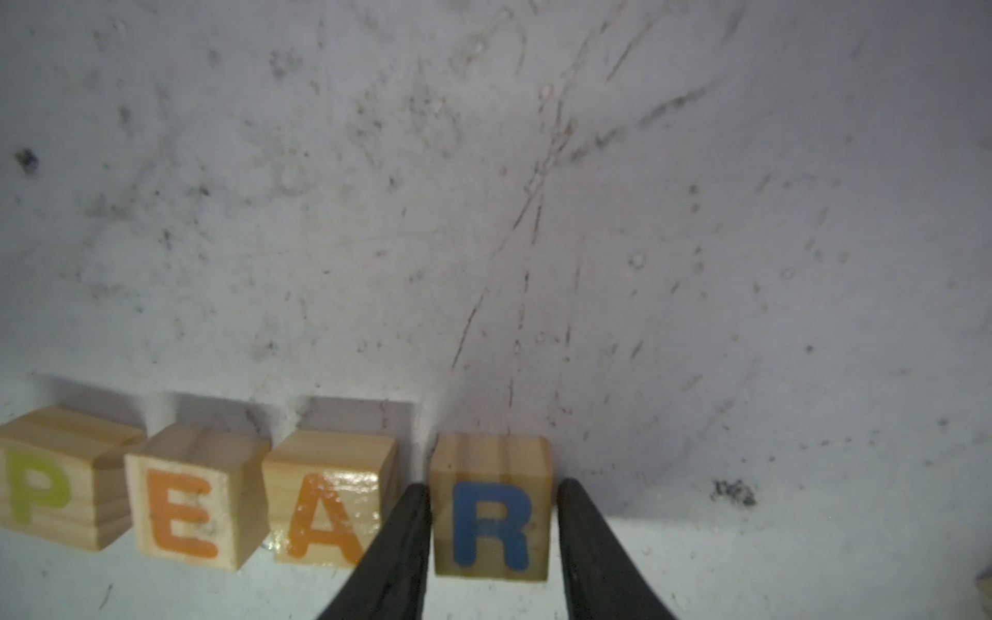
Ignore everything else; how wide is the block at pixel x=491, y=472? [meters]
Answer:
I'd say 0.029 m.
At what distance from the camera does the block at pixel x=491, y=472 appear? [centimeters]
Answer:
That's 8.4 cm.
